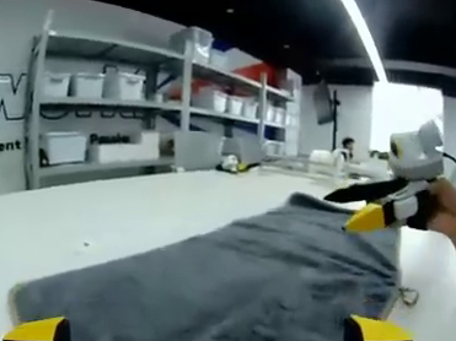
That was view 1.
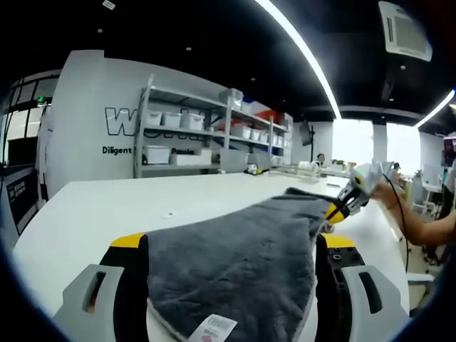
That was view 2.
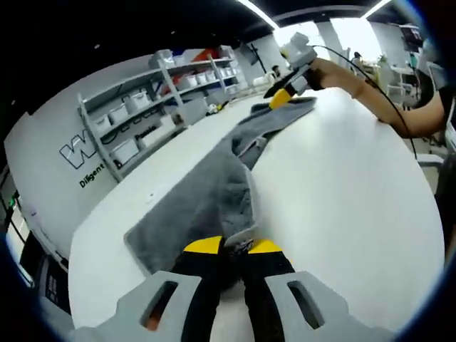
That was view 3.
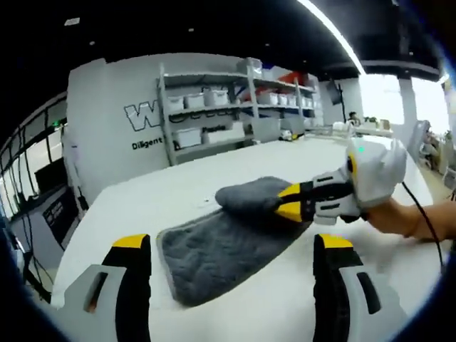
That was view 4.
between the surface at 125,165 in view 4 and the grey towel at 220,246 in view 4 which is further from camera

the surface at 125,165 in view 4

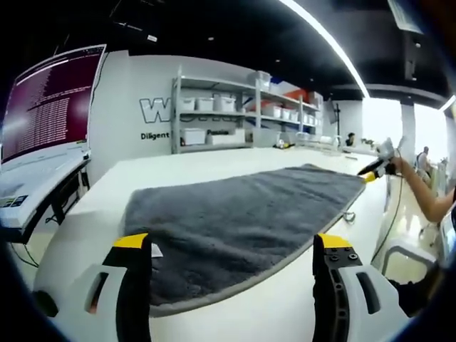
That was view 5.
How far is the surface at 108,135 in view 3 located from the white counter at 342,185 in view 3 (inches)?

109.8 in

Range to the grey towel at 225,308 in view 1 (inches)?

9.3 in

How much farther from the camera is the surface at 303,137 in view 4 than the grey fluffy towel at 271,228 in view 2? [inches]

39.2 in

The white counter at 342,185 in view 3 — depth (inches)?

6.2 in

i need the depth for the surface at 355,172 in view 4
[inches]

5.1 in

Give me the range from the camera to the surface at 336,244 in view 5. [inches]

3.0 in

